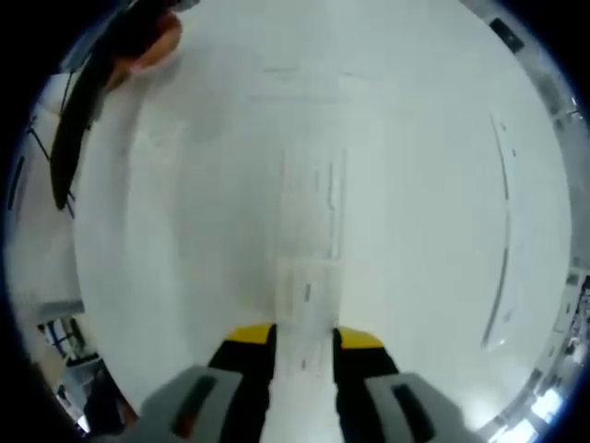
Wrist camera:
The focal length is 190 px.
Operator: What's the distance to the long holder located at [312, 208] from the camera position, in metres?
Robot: 0.120 m
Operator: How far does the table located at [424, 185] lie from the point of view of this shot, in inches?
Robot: 4.7 in
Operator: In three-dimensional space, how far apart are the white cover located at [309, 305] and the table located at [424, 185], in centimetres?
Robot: 11.9 cm
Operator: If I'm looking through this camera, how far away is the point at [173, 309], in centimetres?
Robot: 12.7 cm
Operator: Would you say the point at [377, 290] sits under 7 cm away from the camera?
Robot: no
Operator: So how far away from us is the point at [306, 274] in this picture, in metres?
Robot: 0.123 m
